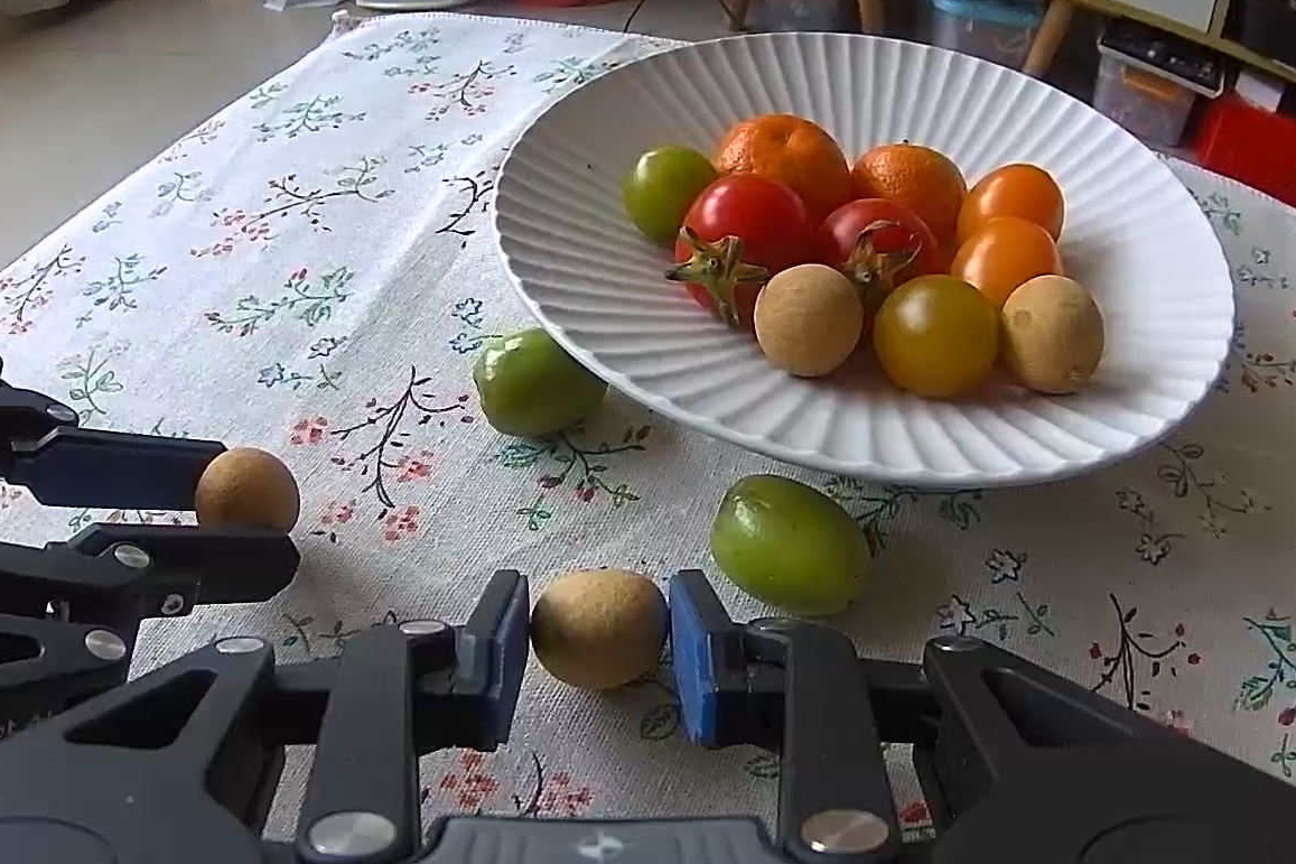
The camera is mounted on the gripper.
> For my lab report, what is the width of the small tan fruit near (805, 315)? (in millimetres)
roughly 24 mm
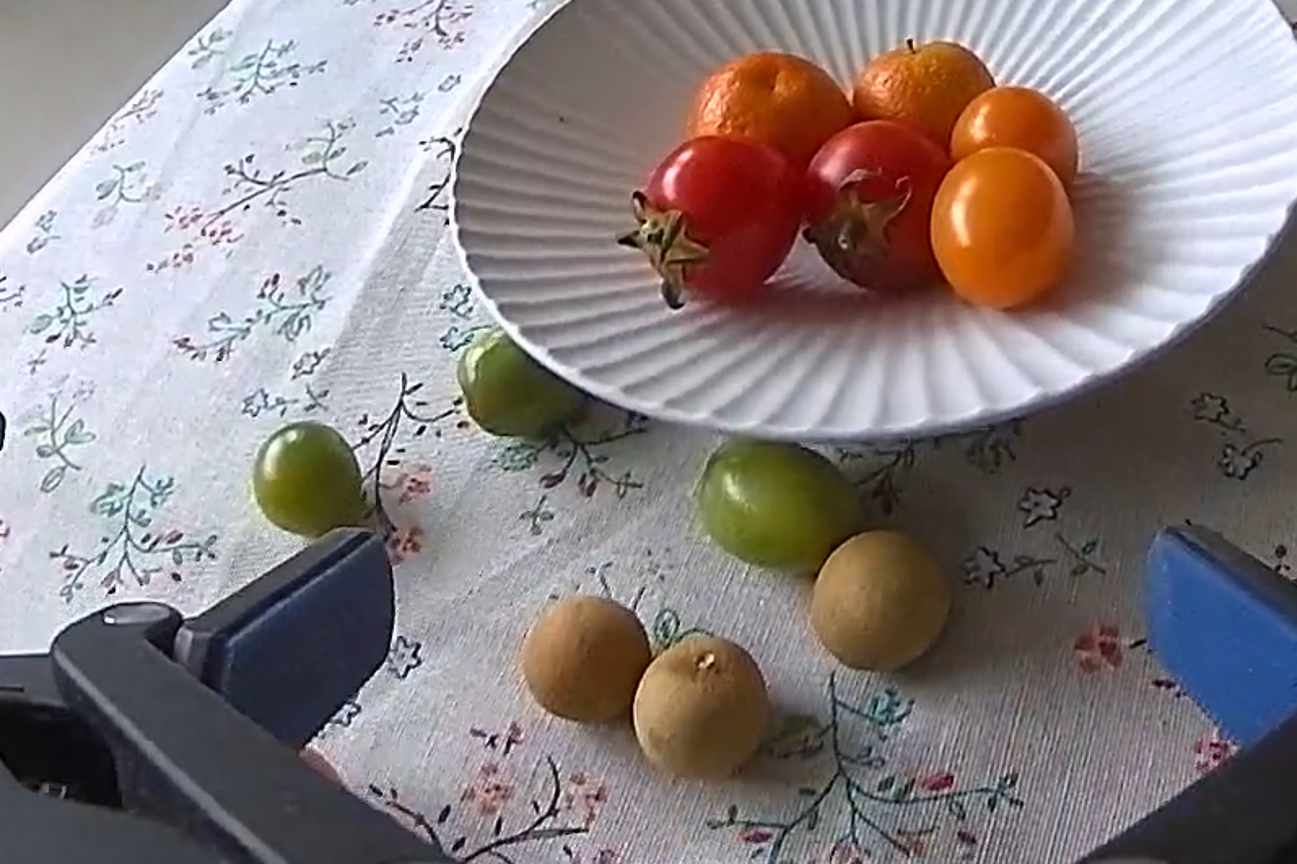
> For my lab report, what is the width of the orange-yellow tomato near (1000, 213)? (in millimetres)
roughly 29 mm
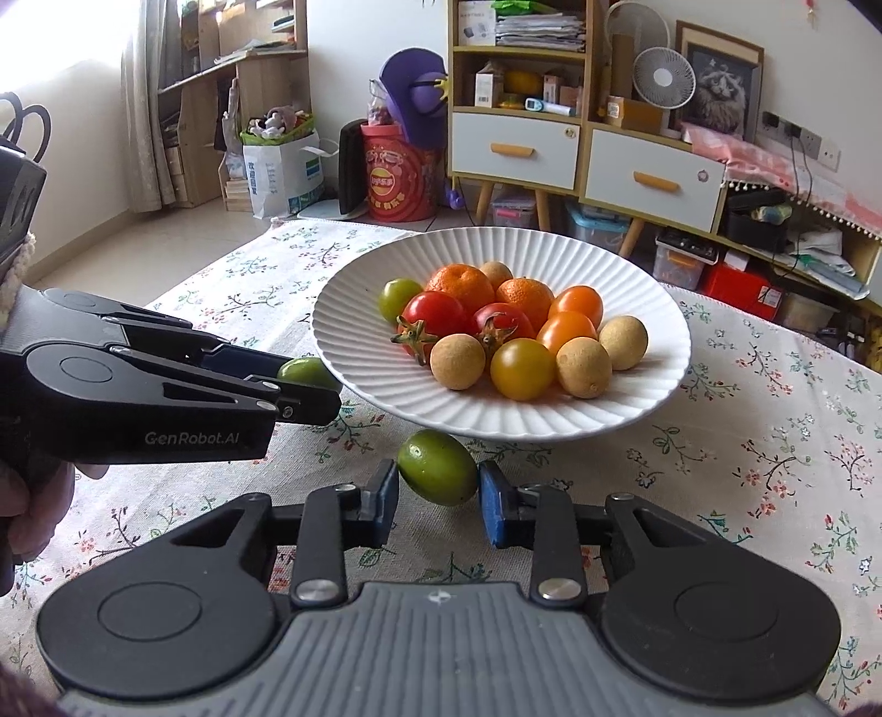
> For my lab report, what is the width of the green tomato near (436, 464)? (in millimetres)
roughly 31 mm
